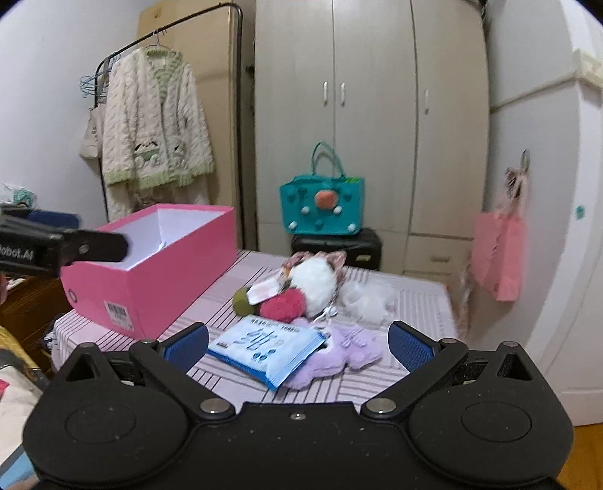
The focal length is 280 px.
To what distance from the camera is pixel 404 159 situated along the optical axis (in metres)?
1.07

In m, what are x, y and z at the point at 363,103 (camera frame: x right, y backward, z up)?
(0.277, -1.016, 0.656)

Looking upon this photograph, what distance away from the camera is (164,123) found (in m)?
1.03

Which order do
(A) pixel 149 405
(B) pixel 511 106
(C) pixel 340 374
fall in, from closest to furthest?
(A) pixel 149 405 < (C) pixel 340 374 < (B) pixel 511 106

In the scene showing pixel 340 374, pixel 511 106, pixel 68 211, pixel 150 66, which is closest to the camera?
pixel 340 374

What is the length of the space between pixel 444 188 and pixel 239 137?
3.372 ft

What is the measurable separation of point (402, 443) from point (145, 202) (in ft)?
5.59

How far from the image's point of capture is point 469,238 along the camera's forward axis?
3.751 feet

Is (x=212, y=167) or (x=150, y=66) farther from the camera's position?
(x=212, y=167)

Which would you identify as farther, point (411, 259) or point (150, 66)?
point (411, 259)

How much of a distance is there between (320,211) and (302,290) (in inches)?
27.98

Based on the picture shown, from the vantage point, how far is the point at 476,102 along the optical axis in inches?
34.95

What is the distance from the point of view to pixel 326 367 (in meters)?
0.28

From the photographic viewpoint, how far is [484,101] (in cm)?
87.5

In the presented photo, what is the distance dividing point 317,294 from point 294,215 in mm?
736

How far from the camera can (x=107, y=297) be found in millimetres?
305

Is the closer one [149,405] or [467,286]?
[149,405]

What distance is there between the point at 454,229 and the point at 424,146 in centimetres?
40.3

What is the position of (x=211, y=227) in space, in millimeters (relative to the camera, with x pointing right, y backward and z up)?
(-142, -452, 57)

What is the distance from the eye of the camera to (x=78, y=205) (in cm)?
123.7

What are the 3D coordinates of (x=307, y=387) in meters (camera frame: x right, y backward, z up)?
(0.012, -0.280, -0.134)

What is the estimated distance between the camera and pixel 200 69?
45.53 inches

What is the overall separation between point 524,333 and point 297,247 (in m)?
0.88
